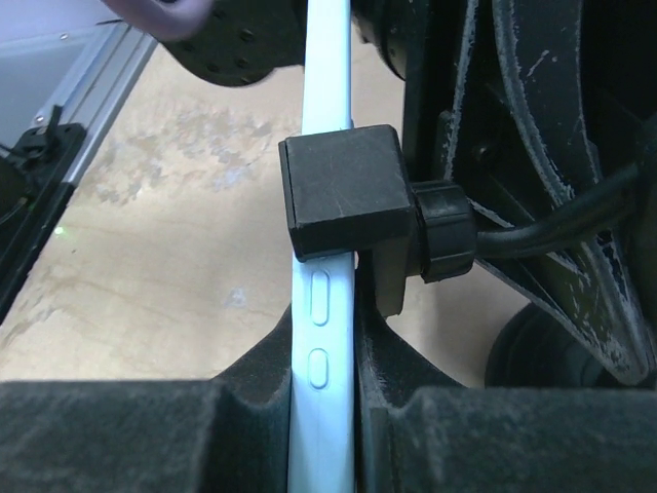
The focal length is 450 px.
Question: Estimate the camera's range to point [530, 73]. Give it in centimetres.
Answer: roughly 9.3 cm

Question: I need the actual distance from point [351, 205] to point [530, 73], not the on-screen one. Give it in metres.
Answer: roughly 0.048 m

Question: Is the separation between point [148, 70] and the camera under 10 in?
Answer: no

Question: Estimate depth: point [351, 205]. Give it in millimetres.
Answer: roughly 86 mm

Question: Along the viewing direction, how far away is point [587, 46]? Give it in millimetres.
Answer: roughly 100 mm

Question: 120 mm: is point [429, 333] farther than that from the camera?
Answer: yes

